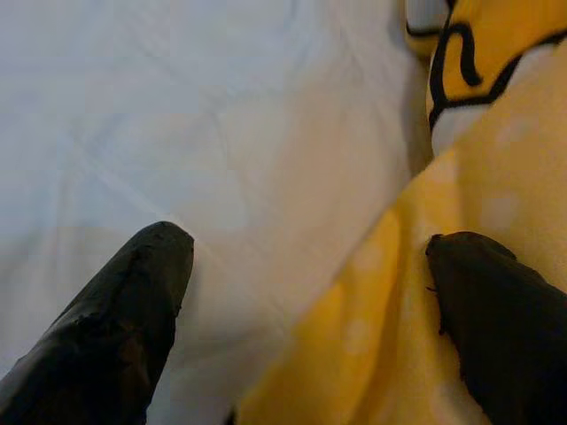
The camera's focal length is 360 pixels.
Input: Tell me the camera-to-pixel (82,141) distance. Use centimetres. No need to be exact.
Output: 13 cm
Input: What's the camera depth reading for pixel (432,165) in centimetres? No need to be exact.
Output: 12 cm
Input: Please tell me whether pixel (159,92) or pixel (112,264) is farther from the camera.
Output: Pixel (159,92)
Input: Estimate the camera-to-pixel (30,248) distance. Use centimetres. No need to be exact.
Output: 12 cm
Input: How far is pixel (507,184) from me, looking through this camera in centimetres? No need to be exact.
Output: 10 cm
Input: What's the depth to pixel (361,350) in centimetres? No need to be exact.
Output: 10 cm
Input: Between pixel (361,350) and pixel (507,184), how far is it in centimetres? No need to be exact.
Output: 6 cm
